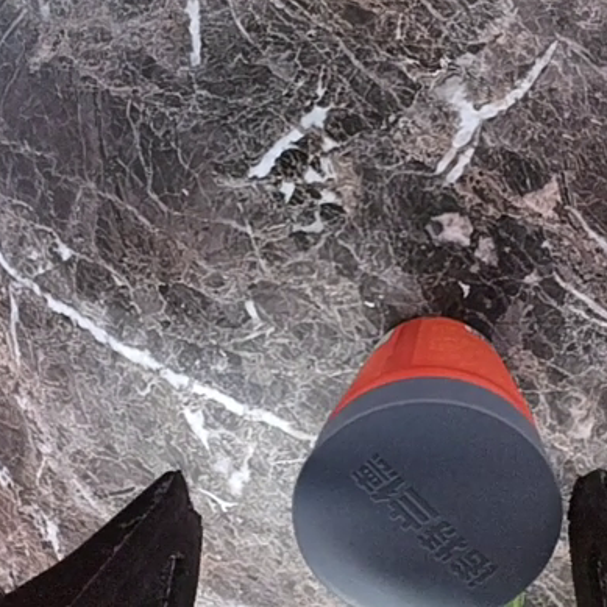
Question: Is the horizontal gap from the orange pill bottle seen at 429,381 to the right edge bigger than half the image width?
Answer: No

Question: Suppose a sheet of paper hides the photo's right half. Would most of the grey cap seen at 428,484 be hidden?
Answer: Yes

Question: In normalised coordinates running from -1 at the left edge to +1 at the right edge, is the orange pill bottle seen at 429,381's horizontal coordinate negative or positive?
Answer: Positive

